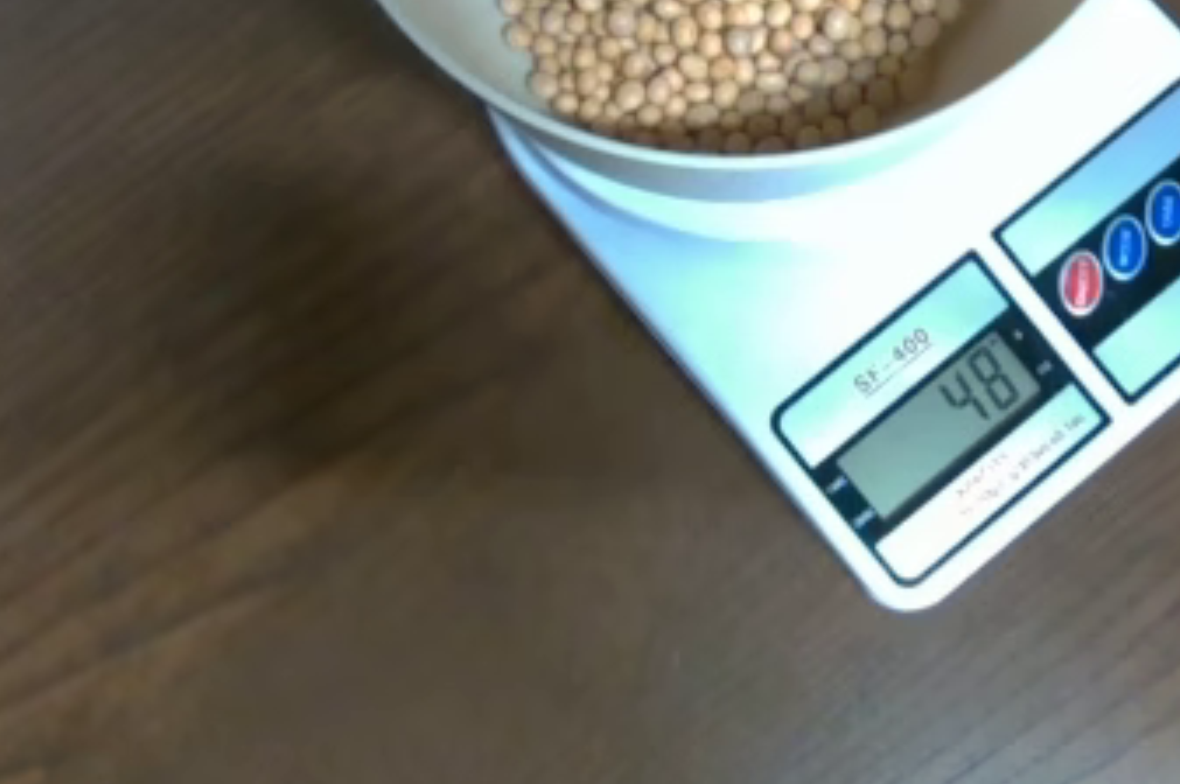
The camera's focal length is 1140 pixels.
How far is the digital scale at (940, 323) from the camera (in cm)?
29.7
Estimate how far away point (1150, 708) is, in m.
0.293
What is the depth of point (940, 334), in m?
0.286
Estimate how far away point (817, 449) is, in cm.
28.3
